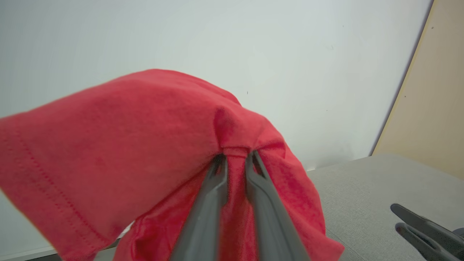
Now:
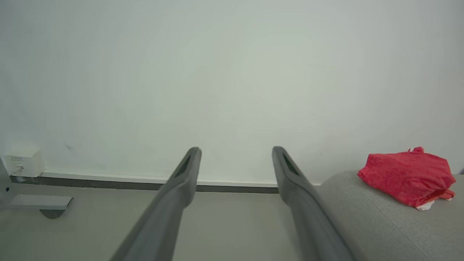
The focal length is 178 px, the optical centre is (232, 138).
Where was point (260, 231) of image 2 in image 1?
out of view
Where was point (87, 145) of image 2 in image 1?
out of view
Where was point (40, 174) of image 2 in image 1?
out of view
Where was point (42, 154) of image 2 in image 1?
out of view
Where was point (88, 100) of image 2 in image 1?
out of view
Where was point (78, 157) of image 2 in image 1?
out of view
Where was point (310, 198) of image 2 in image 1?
on the gripper
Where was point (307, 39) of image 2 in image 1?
[222, 70]
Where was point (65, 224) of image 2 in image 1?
out of view
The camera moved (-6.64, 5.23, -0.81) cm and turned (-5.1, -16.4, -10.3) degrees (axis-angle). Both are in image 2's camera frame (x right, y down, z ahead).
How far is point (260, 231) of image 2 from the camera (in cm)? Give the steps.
Match in image 1: out of view, so can't triangulate
Estimated depth ≈ 70.5 cm
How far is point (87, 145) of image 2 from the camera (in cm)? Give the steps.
Match in image 1: out of view, so can't triangulate
Estimated depth ≈ 61.9 cm
